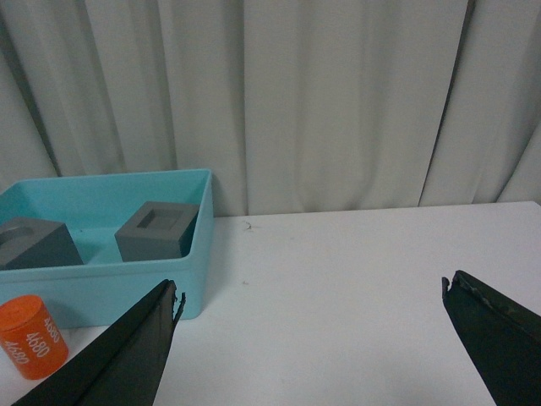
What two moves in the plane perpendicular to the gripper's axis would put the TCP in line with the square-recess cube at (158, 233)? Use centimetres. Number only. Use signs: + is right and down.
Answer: -15.6, 17.9
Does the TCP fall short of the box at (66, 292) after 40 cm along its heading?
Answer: no
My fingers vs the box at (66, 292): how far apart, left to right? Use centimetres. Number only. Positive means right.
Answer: -24.0
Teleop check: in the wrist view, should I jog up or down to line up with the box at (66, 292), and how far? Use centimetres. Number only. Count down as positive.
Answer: 20.2
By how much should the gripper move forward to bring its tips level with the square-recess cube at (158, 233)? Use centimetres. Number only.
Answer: 28.6
